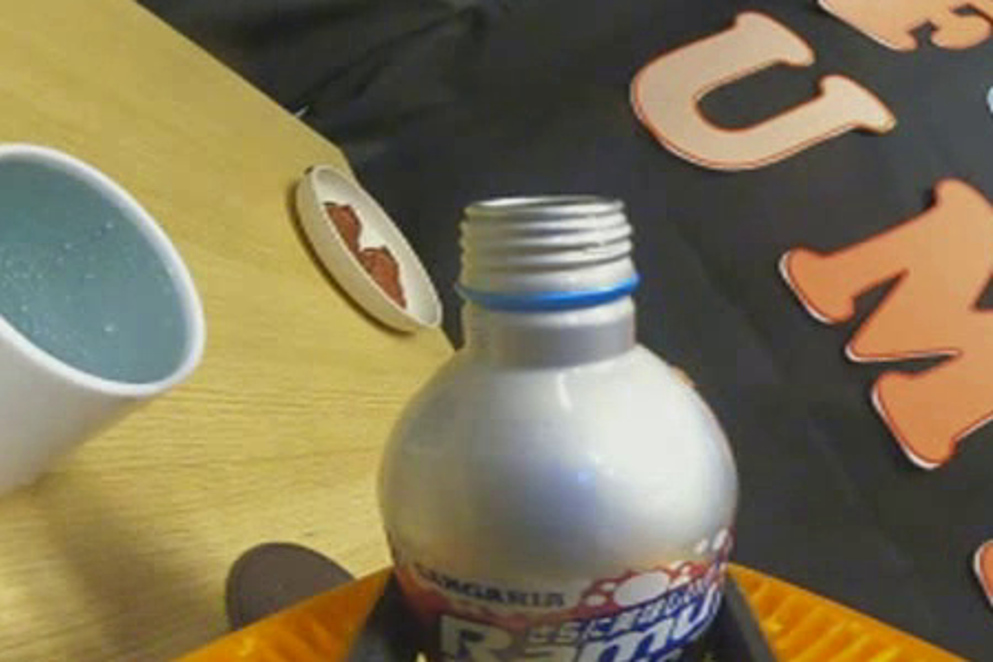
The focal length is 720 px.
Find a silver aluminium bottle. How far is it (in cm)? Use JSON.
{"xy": [559, 486], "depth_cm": 10.4}
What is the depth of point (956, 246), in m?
0.776
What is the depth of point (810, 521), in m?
0.763
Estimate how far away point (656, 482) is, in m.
0.107
